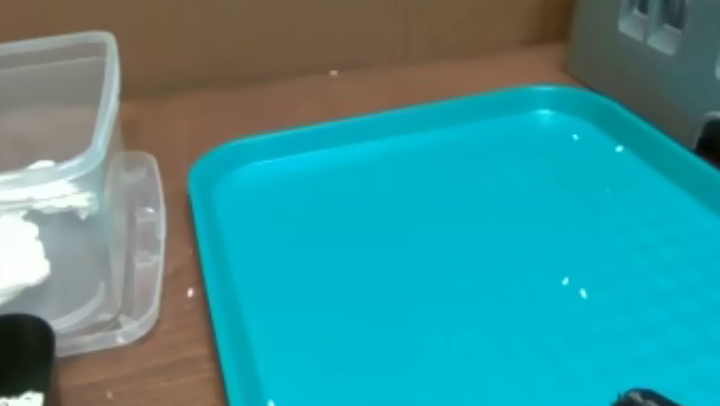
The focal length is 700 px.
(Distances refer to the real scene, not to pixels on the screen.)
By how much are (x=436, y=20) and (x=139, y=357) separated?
1.337 ft

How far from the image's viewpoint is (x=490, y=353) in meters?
0.33

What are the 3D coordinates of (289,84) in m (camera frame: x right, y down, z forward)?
(-0.062, -0.103, 0.597)

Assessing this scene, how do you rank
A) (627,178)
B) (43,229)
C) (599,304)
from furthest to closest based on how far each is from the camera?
(627,178) → (599,304) → (43,229)

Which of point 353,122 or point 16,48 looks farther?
point 353,122

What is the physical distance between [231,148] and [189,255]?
103mm

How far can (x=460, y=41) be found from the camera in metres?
0.63

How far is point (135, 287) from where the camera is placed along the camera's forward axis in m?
0.37

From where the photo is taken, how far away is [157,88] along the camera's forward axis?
1.953 ft

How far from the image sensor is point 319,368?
1.068 feet

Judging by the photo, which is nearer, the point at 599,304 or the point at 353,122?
the point at 599,304

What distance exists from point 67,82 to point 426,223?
0.24 m

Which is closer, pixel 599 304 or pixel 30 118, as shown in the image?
pixel 599 304

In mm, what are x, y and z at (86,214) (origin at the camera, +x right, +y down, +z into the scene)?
(-129, 6, 316)

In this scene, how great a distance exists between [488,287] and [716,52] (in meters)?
0.22

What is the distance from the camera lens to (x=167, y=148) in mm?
506

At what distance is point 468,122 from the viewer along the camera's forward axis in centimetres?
52.0

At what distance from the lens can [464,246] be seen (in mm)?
400

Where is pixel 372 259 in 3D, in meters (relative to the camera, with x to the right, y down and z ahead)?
(0.006, 0.031, 0.392)

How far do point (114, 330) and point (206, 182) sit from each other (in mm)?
133

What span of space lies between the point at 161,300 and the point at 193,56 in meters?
0.29

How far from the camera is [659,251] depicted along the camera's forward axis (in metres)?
0.39

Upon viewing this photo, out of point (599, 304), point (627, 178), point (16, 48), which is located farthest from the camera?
point (627, 178)
